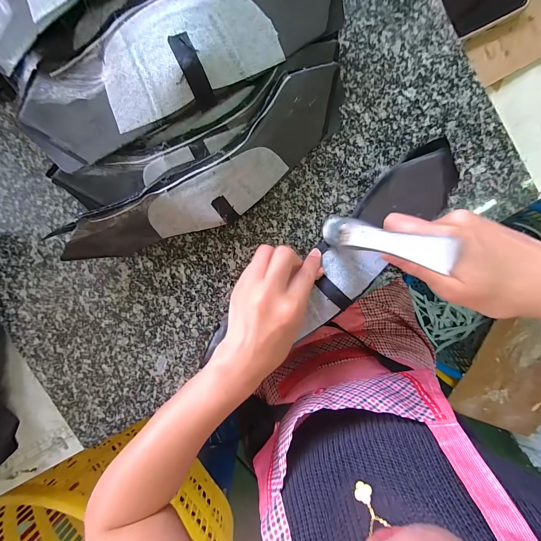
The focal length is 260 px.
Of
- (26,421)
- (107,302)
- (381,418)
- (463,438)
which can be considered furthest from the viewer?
(26,421)

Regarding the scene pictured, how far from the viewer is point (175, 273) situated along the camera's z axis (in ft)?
0.990

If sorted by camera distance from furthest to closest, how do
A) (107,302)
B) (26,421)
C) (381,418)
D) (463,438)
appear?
(26,421)
(107,302)
(381,418)
(463,438)

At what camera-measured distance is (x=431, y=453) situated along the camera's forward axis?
21.2cm

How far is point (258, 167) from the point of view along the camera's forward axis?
0.810 ft

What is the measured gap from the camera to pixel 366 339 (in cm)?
41.8

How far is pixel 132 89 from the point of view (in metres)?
0.198

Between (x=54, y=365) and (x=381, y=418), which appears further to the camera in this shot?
(x=54, y=365)

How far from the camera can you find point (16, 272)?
12.39 inches

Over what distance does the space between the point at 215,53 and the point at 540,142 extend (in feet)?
1.123

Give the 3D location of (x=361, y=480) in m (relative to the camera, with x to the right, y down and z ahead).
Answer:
(0.078, 0.180, 0.223)

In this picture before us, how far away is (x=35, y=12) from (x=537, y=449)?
1.544m

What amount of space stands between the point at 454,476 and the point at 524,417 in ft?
3.050

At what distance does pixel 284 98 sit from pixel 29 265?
0.348 meters

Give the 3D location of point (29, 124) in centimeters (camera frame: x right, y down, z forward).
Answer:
(-20.8, -12.6, 22.4)

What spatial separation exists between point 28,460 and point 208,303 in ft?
1.179

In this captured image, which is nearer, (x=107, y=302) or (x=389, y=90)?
(x=389, y=90)

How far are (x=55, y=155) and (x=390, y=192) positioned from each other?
316 mm

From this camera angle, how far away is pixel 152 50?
7.10 inches

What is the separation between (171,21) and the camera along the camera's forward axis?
0.175 metres

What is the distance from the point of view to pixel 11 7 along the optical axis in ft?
0.593

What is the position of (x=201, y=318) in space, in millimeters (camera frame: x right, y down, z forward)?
(-81, 57, 305)

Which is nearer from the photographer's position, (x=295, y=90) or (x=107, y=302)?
(x=295, y=90)
